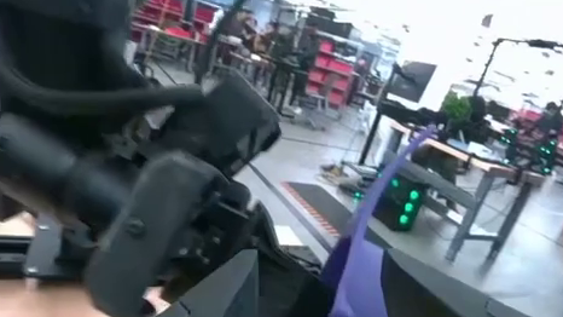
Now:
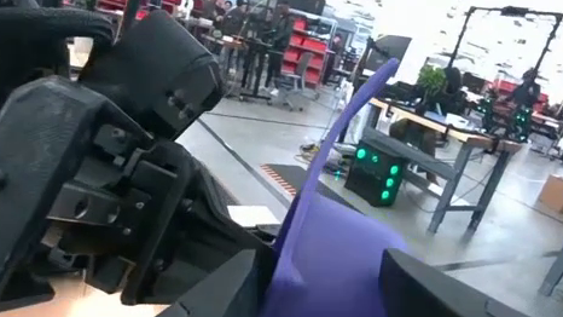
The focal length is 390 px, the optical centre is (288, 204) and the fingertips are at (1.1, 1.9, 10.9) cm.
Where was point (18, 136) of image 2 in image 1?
[155, 197]
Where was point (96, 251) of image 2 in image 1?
[177, 274]
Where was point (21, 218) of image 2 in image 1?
[155, 258]
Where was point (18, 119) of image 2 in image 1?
[156, 185]
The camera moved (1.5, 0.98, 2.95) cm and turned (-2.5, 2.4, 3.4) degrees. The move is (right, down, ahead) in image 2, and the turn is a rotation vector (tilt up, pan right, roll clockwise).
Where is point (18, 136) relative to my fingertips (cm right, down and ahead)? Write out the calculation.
In image 1: (155, 197)
Lens distortion: small
Without the rotation = (155, 197) rotated by (2.5, -2.4, -3.4) degrees = (136, 188)
Shift in x = 136 - 18 = 118 px
Pixels from centre = 136 - 288 = -152 px
Depth = (focal length * move right - pixels from centre * move ahead) / shift = (390 * 1.5 - (-152) * 2.95) / 118 = (585 - (-448.4)) / 118 = 1033.4 / 118 = 8.8 cm
Right of the camera = (x - centre x) * depth / focal length = (18 - 288) * 8.8 / 390 = -6.1 cm
Down from the camera = (y - centre y) * depth / focal length = (136 - 204) * 8.8 / 390 = -1.5 cm
From the fingertips = (right, down, depth) - fingertips = (-6.1, -1.5, 8.8) - (1.1, 1.9, 10.9) = (-7.2, -3.4, -2.1) cm
Would the fingertips close on that exact spot? no
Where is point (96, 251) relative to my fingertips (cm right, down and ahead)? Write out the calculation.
In image 1: (177, 274)
Lens distortion: small
Without the rotation = (177, 274) rotated by (2.5, -2.4, -3.4) degrees = (164, 264)
Shift in x = 164 - 96 = 68 px
Pixels from centre = 164 - 288 = -124 px
Depth = (focal length * move right - pixels from centre * move ahead) / shift = (390 * 1.5 - (-124) * 2.95) / 68 = (585 - (-365.8)) / 68 = 950.8 / 68 = 14.0 cm
Right of the camera = (x - centre x) * depth / focal length = (96 - 288) * 14.0 / 390 = -6.9 cm
Down from the camera = (y - centre y) * depth / focal length = (251 - 204) * 14.0 / 390 = 1.7 cm
From the fingertips = (right, down, depth) - fingertips = (-6.9, 1.7, 14.0) - (1.1, 1.9, 10.9) = (-8.0, -0.2, 3.1) cm
Would the fingertips close on that exact spot? no
